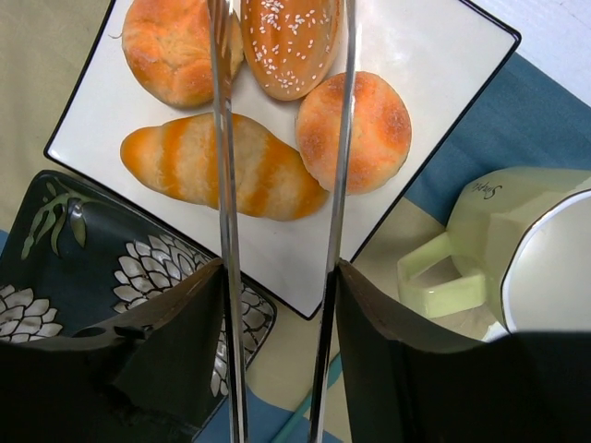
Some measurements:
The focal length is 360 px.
Q: Suppose the picture is rotated 270 degrees counterclockwise. Is the pale green mug near (517, 249) then in the bottom or top half?
[a] bottom [b] top
A: a
Q: Turned upside down by a half turn, would the image show the pale green mug near (517, 249) in its right half?
[a] no [b] yes
A: a
Q: A horizontal line sweeps down the photo from the top edge. Which of the striped long loaf near (194, 161) or the pale green mug near (517, 249) does it touch first?
[a] the striped long loaf [b] the pale green mug
A: a
Q: If the striped long loaf near (194, 161) were pulled directly toward the sesame bun near (291, 41), would it move to the right or left in the image?
[a] left [b] right
A: b
Q: For a person facing the camera, which one is on their left, the sesame bun near (291, 41) or the striped long loaf near (194, 161)?
[a] the sesame bun [b] the striped long loaf
A: a
